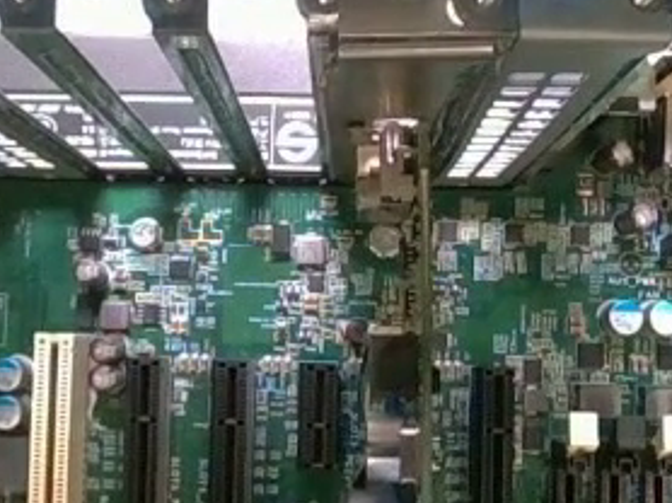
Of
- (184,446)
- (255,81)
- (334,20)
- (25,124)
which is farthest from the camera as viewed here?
(184,446)

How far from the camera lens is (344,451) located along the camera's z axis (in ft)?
0.739

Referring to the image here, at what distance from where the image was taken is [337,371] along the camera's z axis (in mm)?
223

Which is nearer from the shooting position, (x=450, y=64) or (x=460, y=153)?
(x=450, y=64)

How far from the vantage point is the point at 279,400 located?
0.227m

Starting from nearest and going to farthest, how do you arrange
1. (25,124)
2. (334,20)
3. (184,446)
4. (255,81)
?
(334,20)
(255,81)
(25,124)
(184,446)

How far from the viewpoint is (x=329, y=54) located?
5.13 inches

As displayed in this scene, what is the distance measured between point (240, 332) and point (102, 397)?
0.120 feet

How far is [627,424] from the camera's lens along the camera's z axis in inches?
8.28

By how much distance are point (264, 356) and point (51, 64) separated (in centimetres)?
10.5

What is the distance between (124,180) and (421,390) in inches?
4.09

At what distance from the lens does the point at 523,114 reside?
161mm

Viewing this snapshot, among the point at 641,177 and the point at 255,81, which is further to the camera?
the point at 641,177

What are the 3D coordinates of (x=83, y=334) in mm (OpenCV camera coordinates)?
(-61, 20, 228)

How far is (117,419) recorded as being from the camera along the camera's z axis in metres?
0.225

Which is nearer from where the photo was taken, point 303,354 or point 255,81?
point 255,81

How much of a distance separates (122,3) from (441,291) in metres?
0.124

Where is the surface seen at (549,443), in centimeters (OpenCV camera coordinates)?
(5.0, 4.6, 22.5)

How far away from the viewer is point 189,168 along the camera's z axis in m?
0.221

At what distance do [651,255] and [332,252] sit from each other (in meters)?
0.076

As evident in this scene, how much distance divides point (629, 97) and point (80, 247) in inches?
5.18

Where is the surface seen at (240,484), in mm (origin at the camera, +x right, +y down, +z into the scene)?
(-22, 55, 220)

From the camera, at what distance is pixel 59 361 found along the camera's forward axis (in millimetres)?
218
